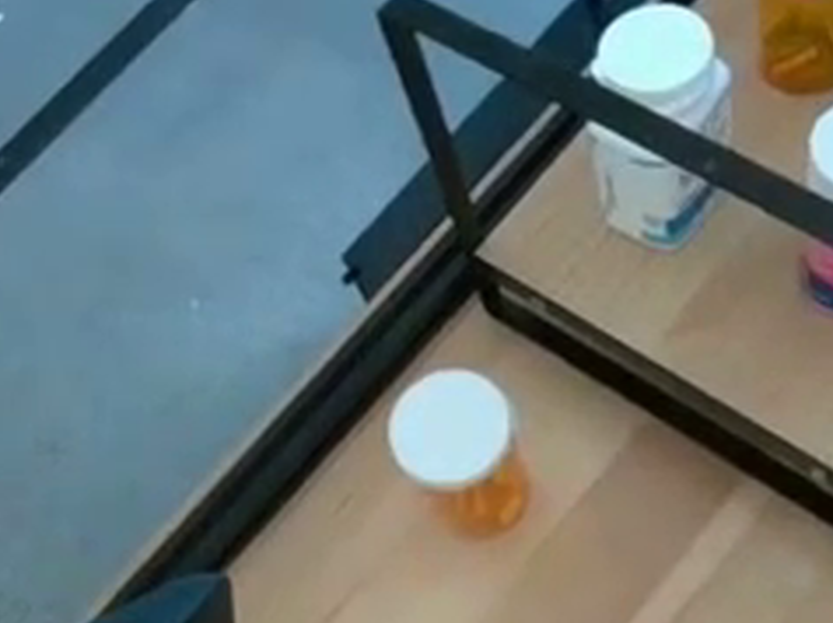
In this image, the depth of the white cap @ (x=453, y=407) is roughly 409 mm.
Edge to edge, the white cap @ (x=453, y=407) spans 44 mm.
